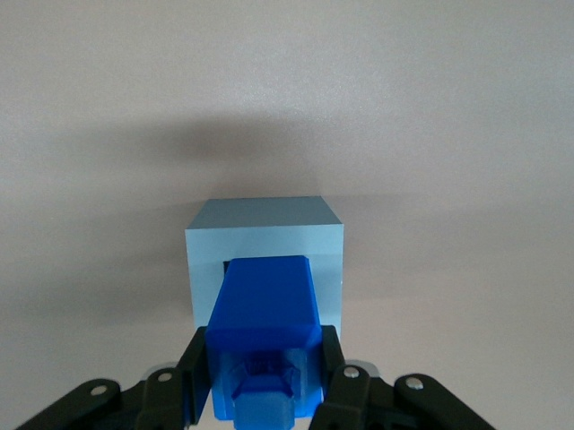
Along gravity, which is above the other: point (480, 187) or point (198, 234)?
point (198, 234)
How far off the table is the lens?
0.263 m
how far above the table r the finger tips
0.127 m
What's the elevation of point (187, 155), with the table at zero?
0.000 m
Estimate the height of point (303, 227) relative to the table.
0.078 m
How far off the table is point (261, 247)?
0.077 m
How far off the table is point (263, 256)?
0.077 m
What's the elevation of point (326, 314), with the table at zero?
0.078 m
